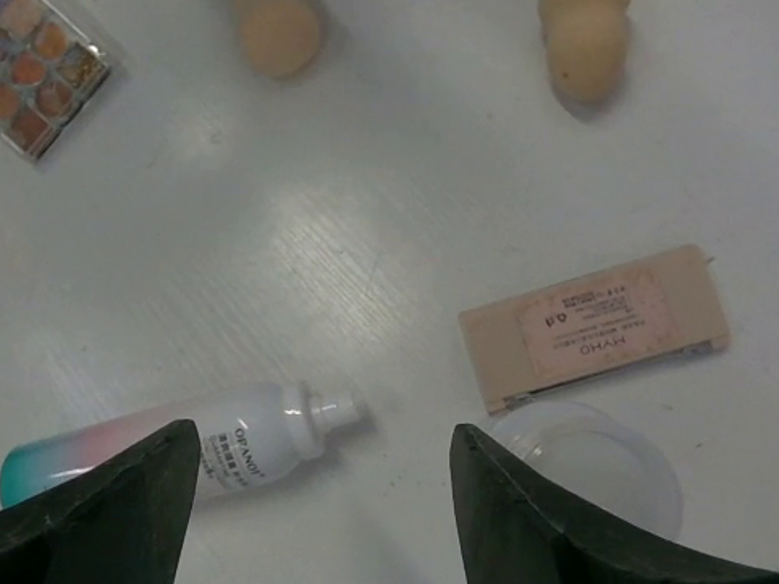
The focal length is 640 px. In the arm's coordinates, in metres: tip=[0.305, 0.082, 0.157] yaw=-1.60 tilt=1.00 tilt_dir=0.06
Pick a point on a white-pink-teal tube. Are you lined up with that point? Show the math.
White-pink-teal tube: pixel (248, 435)
Spot straight below the gripper: (376, 439)
Error right in the image ≈ -0.047 m
Error up in the image ≈ 0.002 m
Image right, in the arm's axes = (cos(yaw), sin(yaw)) = (cos(-1.60), sin(-1.60)) = (-0.029, -1.000)
Image up, in the arm's axes = (-sin(yaw), cos(yaw)) = (1.000, -0.029)
Move = error right × image right + error up × image up = -0.047 × (-0.029, -1.000) + 0.002 × (1.000, -0.029) = (0.003, 0.047) m
Goal = tip + move = (0.305, 0.082) + (0.003, 0.047) = (0.308, 0.129) m
Length of the move = √(0.003² + 0.047²) = 0.047 m
Lined up (within 0.02 m)? 0.047 ≥ 0.02, so no
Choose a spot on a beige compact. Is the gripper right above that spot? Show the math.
Beige compact: pixel (593, 325)
Spot straight below the gripper: (376, 439)
Error right in the image ≈ 0.095 m
Error up in the image ≈ 0.049 m
Image right, in the arm's axes = (cos(yaw), sin(yaw)) = (cos(-1.60), sin(-1.60)) = (-0.029, -1.000)
Image up, in the arm's axes = (-sin(yaw), cos(yaw)) = (1.000, -0.029)
Move = error right × image right + error up × image up = 0.095 × (-0.029, -1.000) + 0.049 × (1.000, -0.029) = (0.046, -0.096) m
Goal = tip + move = (0.305, 0.082) + (0.046, -0.096) = (0.351, -0.014) m
Length of the move = √(0.046² + (-0.096)²) = 0.106 m
Lined up (within 0.02 m)? 0.106 ≥ 0.02, so no
